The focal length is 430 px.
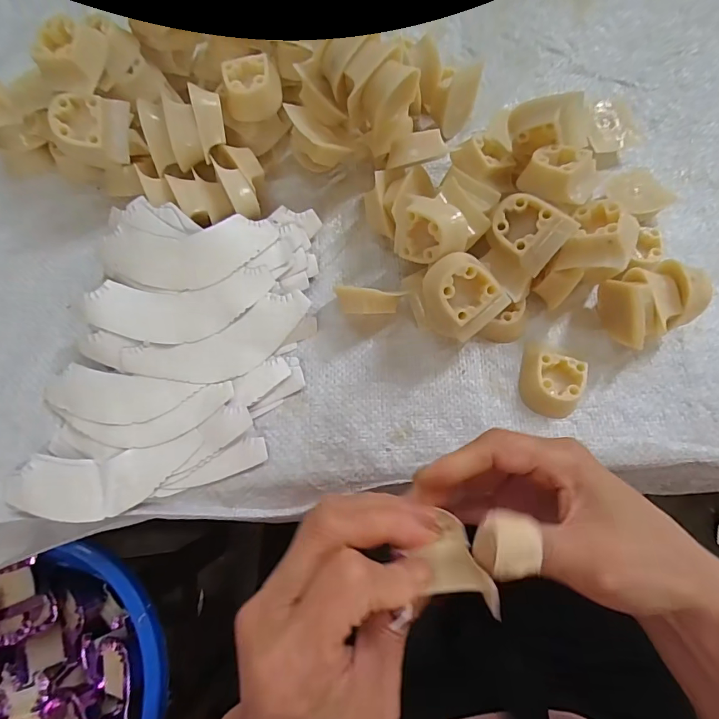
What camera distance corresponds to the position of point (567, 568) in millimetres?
167

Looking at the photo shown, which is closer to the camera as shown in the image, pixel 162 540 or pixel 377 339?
pixel 377 339

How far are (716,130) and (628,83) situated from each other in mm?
78

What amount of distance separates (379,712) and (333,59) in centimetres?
32.3

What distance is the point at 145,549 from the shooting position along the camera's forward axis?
90.4 centimetres

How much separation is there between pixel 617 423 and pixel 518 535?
148 mm

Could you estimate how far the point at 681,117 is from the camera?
34.7 centimetres

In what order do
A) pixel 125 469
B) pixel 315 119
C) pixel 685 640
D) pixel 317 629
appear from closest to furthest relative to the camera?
pixel 317 629 → pixel 685 640 → pixel 125 469 → pixel 315 119

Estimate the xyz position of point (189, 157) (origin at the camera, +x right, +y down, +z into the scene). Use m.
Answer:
(-0.110, -0.131, 0.281)

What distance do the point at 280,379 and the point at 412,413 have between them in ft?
0.284

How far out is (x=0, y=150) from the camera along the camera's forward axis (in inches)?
12.86

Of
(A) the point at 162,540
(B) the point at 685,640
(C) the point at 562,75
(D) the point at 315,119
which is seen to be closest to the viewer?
(B) the point at 685,640

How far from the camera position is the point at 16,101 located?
28.9 cm

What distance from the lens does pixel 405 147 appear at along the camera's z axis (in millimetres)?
282

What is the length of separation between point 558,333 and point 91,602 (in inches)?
17.35

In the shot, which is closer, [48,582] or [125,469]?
[125,469]

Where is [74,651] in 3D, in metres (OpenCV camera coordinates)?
(-0.238, 0.244, 0.361)

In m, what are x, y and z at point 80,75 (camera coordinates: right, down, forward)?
(-0.168, -0.171, 0.261)

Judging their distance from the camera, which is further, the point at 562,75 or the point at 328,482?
the point at 562,75

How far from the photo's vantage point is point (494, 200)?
10.70 inches

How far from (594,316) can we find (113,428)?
1.048 ft

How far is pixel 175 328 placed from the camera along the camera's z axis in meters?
0.269

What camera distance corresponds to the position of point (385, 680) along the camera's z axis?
0.162m
